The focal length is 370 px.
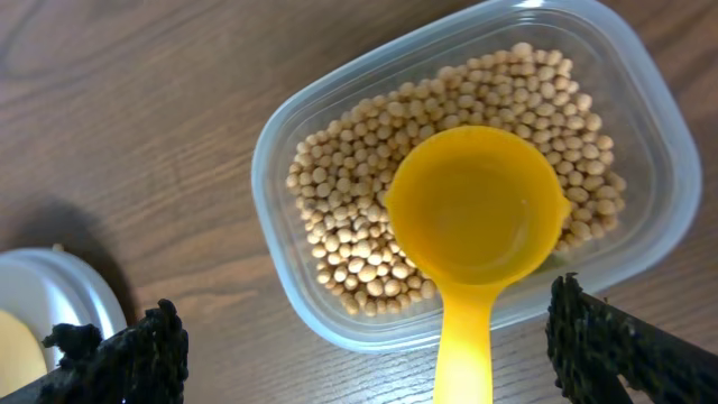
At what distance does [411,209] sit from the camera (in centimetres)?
15.7

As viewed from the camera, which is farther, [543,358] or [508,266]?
[543,358]

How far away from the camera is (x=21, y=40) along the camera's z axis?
295 mm

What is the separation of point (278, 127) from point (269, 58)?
0.108 metres

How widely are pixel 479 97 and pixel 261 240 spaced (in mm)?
157

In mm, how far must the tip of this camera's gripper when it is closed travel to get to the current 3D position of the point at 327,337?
58

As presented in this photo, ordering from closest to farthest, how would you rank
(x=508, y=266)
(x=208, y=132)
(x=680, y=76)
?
(x=508, y=266) → (x=680, y=76) → (x=208, y=132)

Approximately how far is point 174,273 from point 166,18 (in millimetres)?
186

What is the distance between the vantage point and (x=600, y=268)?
0.135 meters

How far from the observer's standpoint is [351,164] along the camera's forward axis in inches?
6.86

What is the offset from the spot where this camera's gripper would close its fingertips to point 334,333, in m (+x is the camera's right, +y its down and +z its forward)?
(-0.008, 0.019, 0.053)

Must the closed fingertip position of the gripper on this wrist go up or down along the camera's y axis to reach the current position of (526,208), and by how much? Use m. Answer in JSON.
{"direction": "up", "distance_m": 0.031}

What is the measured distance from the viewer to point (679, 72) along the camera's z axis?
0.636 feet

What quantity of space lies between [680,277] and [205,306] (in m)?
0.277

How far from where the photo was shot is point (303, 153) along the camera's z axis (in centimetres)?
17.4

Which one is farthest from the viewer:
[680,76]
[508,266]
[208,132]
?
[208,132]

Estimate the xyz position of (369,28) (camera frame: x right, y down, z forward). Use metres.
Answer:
(0.009, -0.110, 0.233)

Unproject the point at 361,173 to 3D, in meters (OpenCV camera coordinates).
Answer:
(0.003, -0.013, 0.174)

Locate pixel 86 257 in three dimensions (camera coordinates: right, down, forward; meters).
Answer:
(-0.199, 0.043, 0.268)

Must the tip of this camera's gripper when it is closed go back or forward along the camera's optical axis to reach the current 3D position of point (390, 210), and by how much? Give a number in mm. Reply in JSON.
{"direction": "forward", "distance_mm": 55}

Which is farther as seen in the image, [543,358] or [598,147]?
[543,358]

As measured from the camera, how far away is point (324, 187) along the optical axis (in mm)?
171

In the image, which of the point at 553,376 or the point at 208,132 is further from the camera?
the point at 208,132

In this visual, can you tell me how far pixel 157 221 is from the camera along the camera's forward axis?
256mm

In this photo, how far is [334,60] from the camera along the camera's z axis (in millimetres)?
236

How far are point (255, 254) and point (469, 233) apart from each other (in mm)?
142

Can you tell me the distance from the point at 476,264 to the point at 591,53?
97 mm
